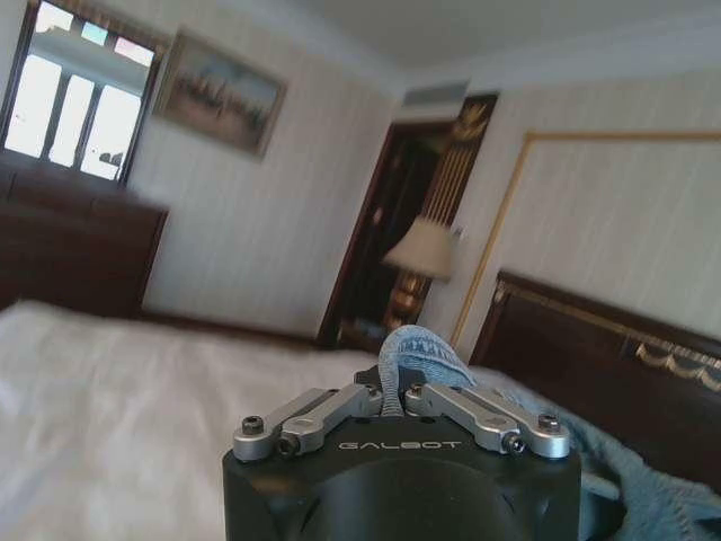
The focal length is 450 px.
The camera's distance to the surface at (412, 51) is greater than its distance to the surface at (30, 470) by 261 centimetres.
From the lens, the surface at (228, 251) is about 350 centimetres away.
The surface at (131, 347) sits 125 centimetres from the camera.
